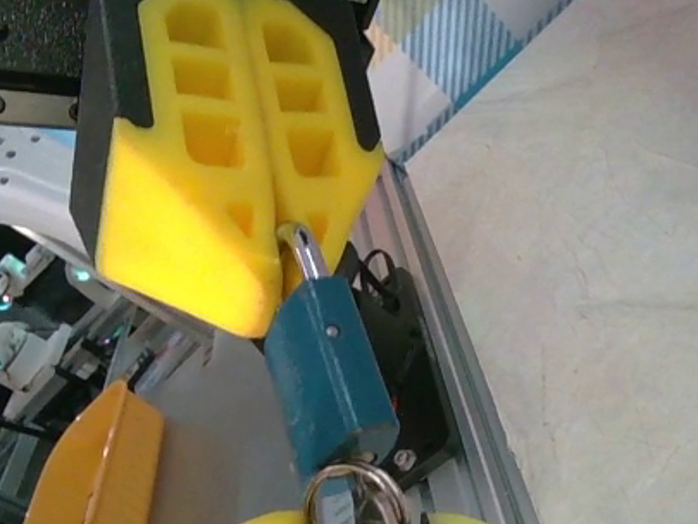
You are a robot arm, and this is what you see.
closer to camera (the point at (304, 305) vs the point at (386, 174))	The point at (304, 305).
the point at (243, 471) observed depth	567 mm.
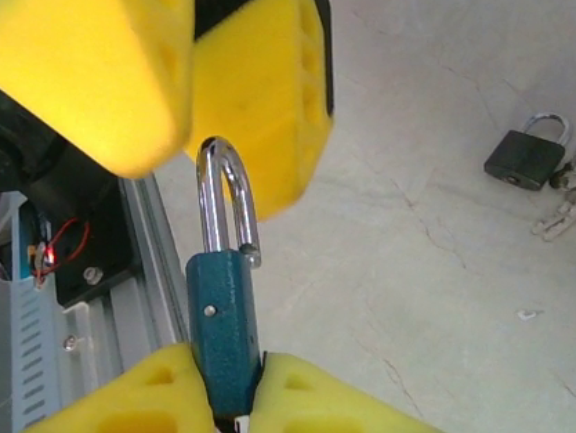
closer to camera (the point at (42, 410) vs the point at (419, 42))	The point at (42, 410).
the point at (532, 238) observed depth	303 mm.
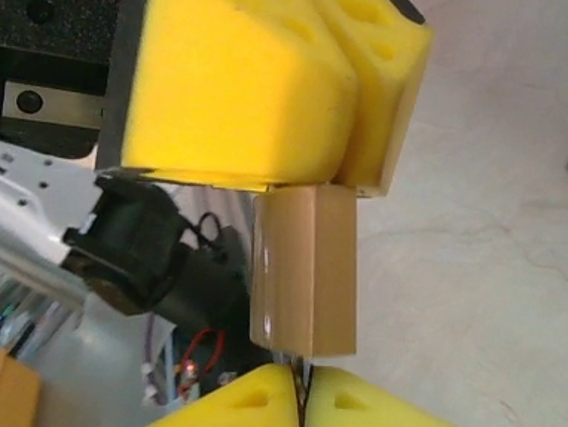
closer to camera (the point at (515, 264) vs the point at (94, 131))	The point at (94, 131).
the point at (445, 46) observed depth	480 mm.
